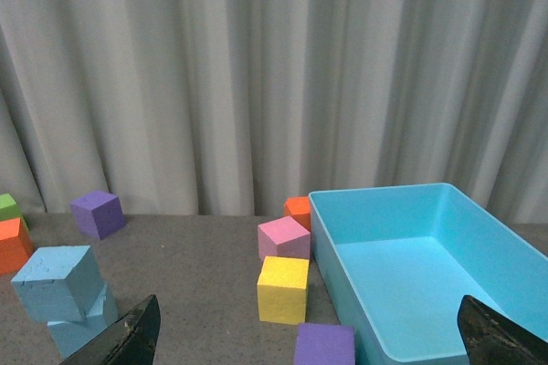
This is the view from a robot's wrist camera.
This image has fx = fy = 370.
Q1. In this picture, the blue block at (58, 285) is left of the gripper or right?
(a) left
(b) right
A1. (a) left

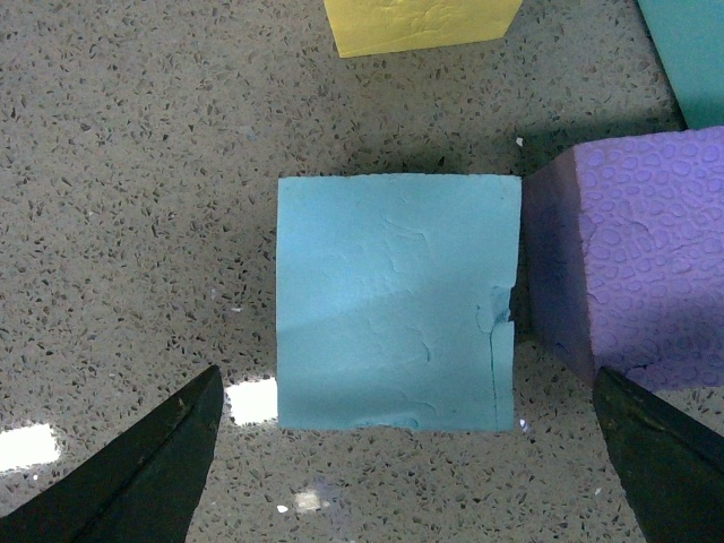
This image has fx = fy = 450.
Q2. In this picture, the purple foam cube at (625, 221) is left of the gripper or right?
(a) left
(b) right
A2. (b) right

